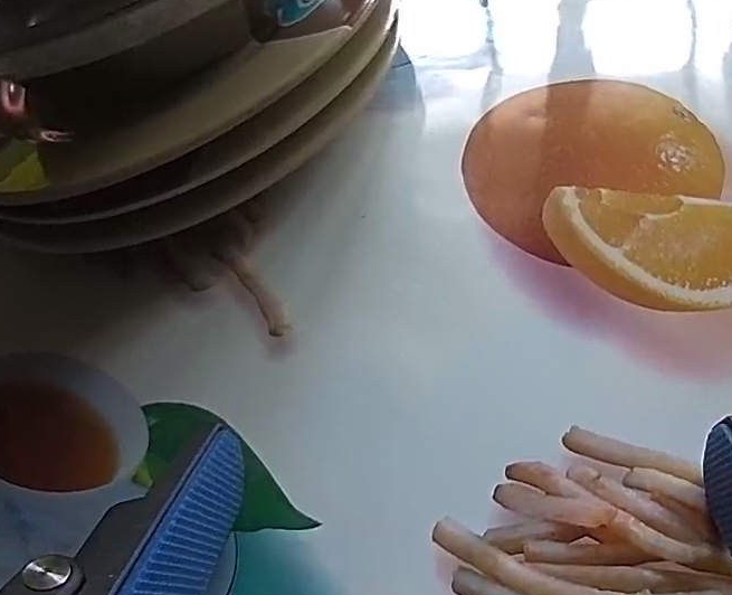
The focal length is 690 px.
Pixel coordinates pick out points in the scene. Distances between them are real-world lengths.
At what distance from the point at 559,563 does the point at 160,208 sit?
0.364 feet

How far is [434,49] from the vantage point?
7.62 inches

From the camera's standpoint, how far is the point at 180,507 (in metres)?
0.094

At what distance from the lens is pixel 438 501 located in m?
0.120

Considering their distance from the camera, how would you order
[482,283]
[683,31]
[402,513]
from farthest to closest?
[683,31] > [482,283] > [402,513]

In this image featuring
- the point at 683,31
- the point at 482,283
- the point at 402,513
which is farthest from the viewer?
the point at 683,31

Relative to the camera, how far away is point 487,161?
0.164m

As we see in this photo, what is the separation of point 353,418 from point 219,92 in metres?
0.078

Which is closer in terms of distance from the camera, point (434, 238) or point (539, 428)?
point (539, 428)

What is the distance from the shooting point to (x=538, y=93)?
0.175 m

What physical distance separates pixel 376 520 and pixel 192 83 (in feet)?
0.352

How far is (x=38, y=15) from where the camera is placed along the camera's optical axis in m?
0.140

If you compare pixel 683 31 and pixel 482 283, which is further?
pixel 683 31

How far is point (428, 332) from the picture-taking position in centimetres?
14.0

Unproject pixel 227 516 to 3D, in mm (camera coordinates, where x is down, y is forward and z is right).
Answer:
(38, 114, -25)

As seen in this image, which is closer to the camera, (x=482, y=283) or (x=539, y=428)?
(x=539, y=428)

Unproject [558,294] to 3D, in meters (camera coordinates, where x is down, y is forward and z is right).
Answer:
(0.000, 0.139, 0.040)

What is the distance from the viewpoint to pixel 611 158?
15.8 cm

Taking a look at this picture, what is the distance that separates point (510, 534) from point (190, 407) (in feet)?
0.229

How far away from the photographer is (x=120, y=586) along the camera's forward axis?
7.7 centimetres

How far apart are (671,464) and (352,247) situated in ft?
0.274

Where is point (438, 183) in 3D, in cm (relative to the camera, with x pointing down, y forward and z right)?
(-2.7, 16.2, 1.7)
